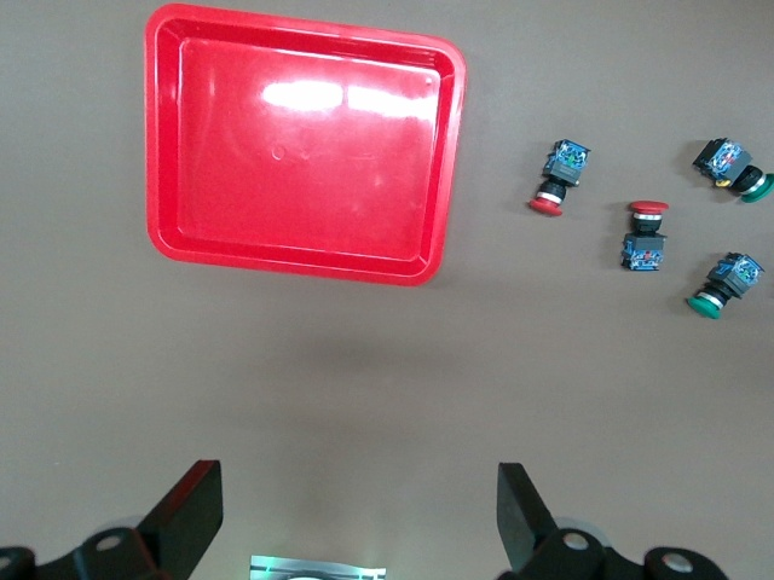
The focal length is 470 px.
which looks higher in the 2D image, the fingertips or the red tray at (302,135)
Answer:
the red tray at (302,135)
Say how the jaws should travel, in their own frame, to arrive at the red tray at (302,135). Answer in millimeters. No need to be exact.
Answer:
88 mm to the left, 208 mm up, 377 mm forward
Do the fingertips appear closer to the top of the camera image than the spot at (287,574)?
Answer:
yes
